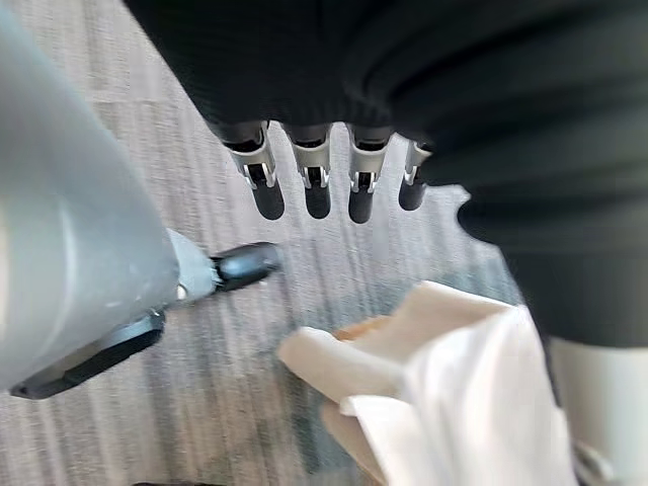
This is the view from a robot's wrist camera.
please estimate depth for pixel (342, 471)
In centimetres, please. roughly 55 centimetres
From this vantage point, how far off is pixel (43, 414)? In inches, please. roughly 17 inches
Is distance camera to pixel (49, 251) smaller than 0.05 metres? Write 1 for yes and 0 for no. 0
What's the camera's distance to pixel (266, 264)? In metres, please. roughly 0.55 metres
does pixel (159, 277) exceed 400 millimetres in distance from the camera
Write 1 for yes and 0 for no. 0
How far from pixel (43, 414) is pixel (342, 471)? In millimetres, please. roughly 477 millimetres
